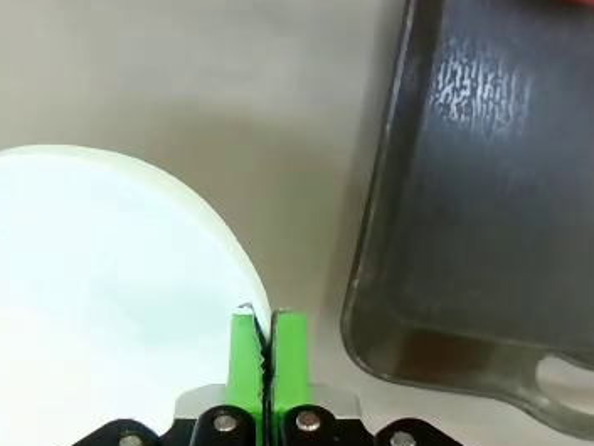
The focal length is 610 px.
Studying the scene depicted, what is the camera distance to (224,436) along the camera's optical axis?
103mm

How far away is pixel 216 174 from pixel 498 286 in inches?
5.46

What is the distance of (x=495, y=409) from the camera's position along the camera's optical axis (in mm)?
292

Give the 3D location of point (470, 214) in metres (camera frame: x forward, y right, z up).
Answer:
(0.262, 0.076, 0.003)

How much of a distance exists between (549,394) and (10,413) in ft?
0.79

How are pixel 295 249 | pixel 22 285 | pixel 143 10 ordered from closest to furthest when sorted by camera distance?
pixel 22 285 < pixel 143 10 < pixel 295 249

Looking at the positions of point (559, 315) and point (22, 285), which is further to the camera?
point (559, 315)

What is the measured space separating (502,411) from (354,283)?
4.62 inches

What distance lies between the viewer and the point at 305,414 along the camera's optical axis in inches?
4.47

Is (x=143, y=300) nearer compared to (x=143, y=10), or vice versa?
(x=143, y=300)

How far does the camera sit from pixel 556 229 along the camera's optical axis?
263 mm

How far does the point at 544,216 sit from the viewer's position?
10.28 inches

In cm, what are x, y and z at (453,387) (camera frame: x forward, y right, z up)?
(26.2, 7.0, -7.4)

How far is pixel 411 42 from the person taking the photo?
239mm

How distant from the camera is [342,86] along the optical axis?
25.0 centimetres

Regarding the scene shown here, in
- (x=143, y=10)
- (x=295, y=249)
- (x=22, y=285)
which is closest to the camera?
(x=22, y=285)

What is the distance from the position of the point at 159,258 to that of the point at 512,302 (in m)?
0.19

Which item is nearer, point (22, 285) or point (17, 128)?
point (22, 285)

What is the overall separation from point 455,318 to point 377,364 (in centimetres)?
4.5

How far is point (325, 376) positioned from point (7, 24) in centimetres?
22.3

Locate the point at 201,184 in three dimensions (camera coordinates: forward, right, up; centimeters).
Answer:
(26.4, -4.2, 1.7)

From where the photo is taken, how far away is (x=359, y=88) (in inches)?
9.83

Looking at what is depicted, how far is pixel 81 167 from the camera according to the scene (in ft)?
0.45
